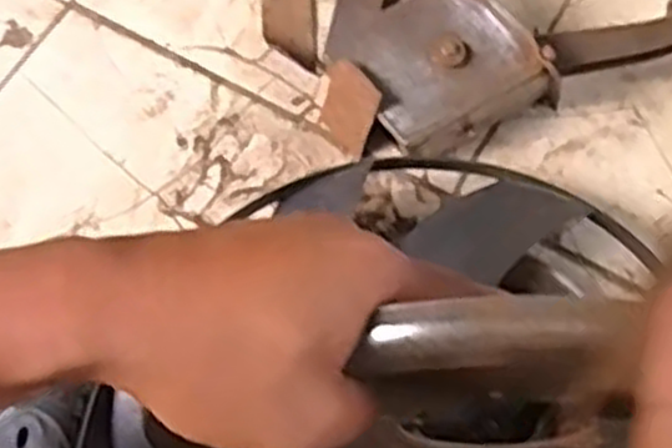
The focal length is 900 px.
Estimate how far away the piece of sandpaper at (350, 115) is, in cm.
77.7
